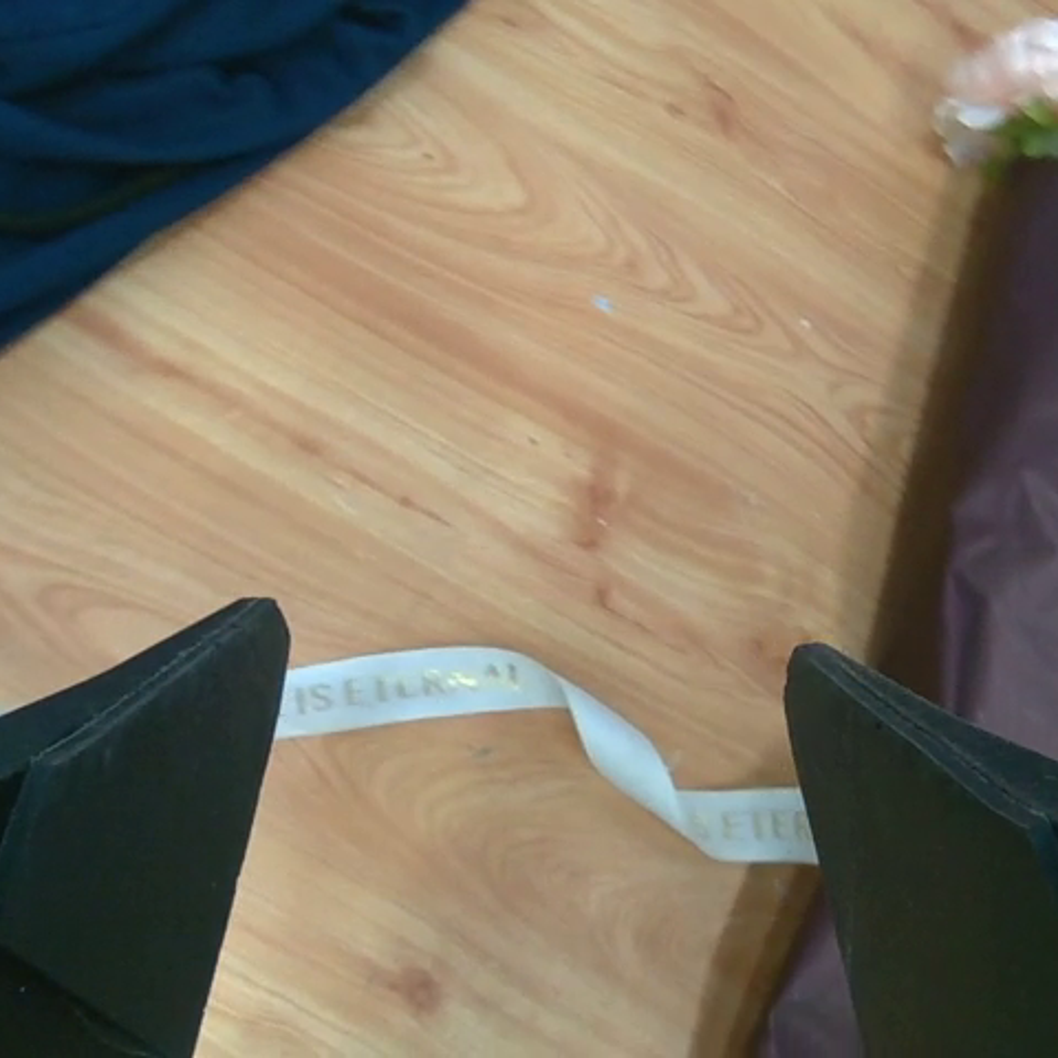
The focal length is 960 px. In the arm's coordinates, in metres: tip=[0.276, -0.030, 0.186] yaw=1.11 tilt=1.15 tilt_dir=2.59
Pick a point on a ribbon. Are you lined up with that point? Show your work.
Ribbon: pixel (366, 693)
Spot straight below the gripper: (418, 731)
Error right in the picture ≈ -0.017 m
Error up in the picture ≈ 0.012 m
Picture right, in the arm's axes = (cos(yaw), sin(yaw)) = (cos(1.11), sin(1.11)) = (0.445, 0.896)
Picture up, in the arm's axes = (-sin(yaw), cos(yaw)) = (-0.896, 0.445)
Move = error right × picture right + error up × picture up = -0.017 × (0.445, 0.896) + 0.012 × (-0.896, 0.445) = (-0.018, -0.010) m
Target = tip + move = (0.276, -0.030) + (-0.018, -0.010) = (0.258, -0.040) m
Length of the move = √((-0.018)² + (-0.010)²) = 0.021 m
Lined up (within 0.02 m)? 0.021 ≥ 0.02, so no
